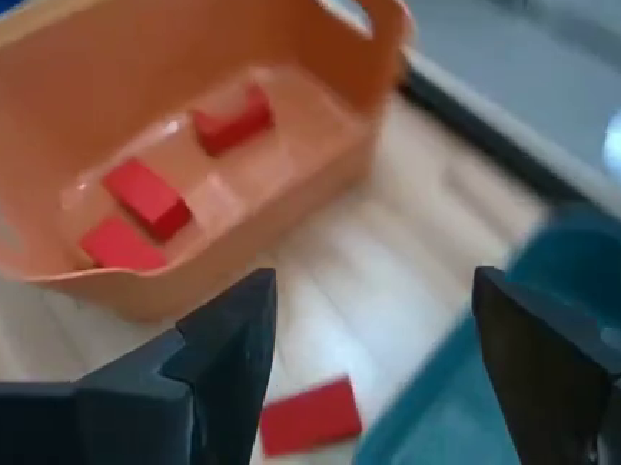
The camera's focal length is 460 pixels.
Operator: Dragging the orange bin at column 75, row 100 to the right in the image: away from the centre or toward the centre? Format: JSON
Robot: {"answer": "toward the centre"}
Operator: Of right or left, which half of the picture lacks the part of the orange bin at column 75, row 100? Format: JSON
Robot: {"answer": "right"}
